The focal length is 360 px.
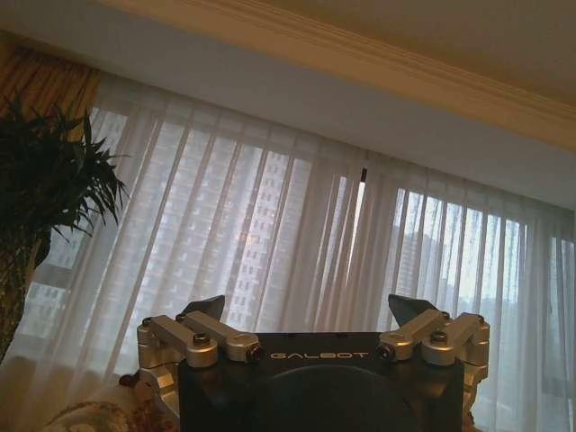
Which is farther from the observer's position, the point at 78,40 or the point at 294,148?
the point at 294,148

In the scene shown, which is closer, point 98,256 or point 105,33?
point 105,33

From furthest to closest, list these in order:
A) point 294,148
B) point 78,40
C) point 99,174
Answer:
point 294,148 > point 78,40 > point 99,174

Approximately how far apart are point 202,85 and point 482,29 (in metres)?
1.484

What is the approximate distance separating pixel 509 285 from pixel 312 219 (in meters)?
1.590

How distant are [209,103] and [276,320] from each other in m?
1.576

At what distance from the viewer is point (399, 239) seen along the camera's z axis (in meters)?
2.582

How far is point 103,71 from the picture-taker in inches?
89.46

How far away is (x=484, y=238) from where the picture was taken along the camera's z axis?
268.9cm

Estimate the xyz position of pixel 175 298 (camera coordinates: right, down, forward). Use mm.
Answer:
(-707, 492, 2202)

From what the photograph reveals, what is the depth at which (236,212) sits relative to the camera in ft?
7.839

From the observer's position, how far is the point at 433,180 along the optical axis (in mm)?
2726

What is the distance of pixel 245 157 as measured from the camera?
2.481m

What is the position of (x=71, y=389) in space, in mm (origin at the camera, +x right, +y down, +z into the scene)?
(-1244, 975, 2009)

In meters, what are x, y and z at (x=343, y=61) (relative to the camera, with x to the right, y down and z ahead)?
(0.270, -0.775, 1.727)

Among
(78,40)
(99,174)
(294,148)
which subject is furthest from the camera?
(294,148)

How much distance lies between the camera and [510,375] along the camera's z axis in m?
2.489

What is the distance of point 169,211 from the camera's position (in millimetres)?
2311

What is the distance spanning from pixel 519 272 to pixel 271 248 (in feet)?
6.302

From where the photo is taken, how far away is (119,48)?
1.924 metres

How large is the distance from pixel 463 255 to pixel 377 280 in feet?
2.364

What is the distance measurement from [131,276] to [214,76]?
130.4 cm
